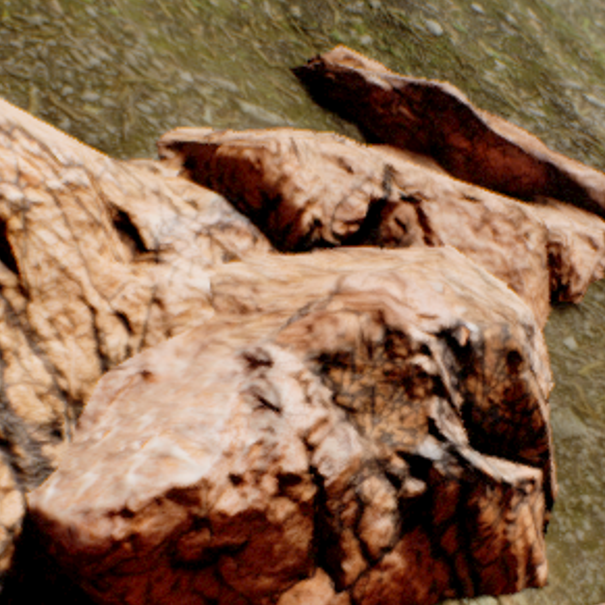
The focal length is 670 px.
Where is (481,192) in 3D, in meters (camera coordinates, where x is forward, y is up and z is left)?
(29.29, 4.58, -7.81)

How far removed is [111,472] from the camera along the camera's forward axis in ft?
47.6

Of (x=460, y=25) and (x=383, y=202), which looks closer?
(x=383, y=202)

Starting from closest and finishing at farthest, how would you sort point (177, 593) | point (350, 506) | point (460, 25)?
point (177, 593) < point (350, 506) < point (460, 25)

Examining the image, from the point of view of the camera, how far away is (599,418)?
25.9m

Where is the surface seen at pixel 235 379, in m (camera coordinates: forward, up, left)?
(16.95, -2.02, 1.62)

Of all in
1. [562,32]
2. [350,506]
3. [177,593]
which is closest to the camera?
[177,593]

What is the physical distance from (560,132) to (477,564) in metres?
30.7

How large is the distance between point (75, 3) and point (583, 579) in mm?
29583

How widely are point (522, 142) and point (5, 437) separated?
2937 cm

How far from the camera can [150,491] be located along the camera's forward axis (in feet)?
44.5

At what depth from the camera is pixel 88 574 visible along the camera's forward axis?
43.5ft

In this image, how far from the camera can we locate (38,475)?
15713mm

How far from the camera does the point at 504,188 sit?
112ft

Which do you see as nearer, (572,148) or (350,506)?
(350,506)

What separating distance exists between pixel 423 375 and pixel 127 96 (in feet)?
57.0

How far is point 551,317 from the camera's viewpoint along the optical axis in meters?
29.6

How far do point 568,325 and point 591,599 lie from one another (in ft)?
43.7

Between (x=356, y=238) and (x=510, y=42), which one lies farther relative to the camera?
(x=510, y=42)

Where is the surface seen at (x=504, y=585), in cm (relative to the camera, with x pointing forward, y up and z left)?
(1819, -841, -600)

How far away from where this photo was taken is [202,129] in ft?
91.3

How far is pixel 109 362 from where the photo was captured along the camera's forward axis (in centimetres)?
1838

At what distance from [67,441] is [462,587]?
11.1 metres
